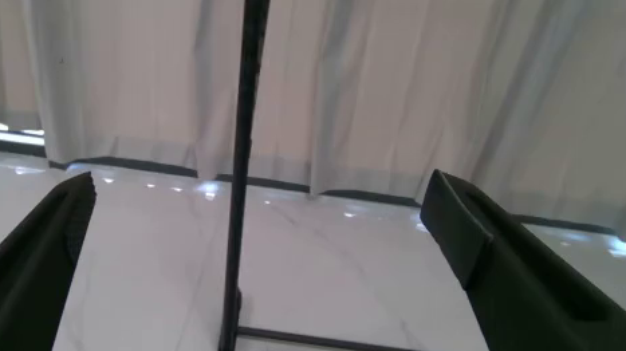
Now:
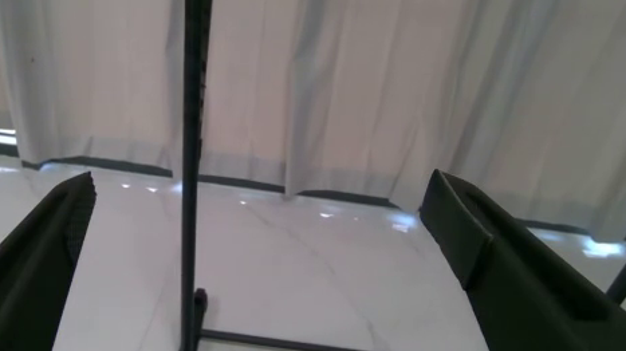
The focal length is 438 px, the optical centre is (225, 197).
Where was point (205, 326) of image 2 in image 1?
[241, 323]
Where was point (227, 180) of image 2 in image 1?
[251, 180]
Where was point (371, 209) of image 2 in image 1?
[396, 209]
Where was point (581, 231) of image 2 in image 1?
[607, 231]
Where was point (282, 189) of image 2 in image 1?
[307, 189]
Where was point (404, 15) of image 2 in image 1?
[431, 16]
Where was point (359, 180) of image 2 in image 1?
[383, 180]
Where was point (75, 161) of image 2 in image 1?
[101, 161]
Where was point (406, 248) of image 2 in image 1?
[432, 248]
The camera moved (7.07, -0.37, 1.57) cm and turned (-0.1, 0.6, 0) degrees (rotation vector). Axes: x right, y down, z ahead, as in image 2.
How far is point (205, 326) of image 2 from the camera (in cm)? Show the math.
In image 1: (241, 323)
Lens distortion: small
Corrected for the turn = (241, 323) rotated by (0.1, -0.6, 0) degrees = (236, 322)
Disparity in x = 236 - 205 = 31 px
Pixels from centre = 236 - 225 = 11 px
Depth = (focal length * move right - pixels from centre * move ahead) / disparity = (438 * 7.07 - 11 * 1.57) / 31 = (3096.66 - 17.27) / 31 = 3079.39 / 31 = 99.3 cm
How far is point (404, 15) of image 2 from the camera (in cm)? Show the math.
In image 1: (431, 16)
Lens distortion: small
Corrected for the turn = (431, 16) rotated by (0.1, -0.6, 0) degrees = (426, 16)
Disparity in x = 426 - 404 = 22 px
Pixels from centre = 426 - 225 = 201 px
Depth = (focal length * move right - pixels from centre * move ahead) / disparity = (438 * 7.07 - 201 * 1.57) / 22 = (3096.66 - 315.57) / 22 = 2781.09 / 22 = 126.4 cm
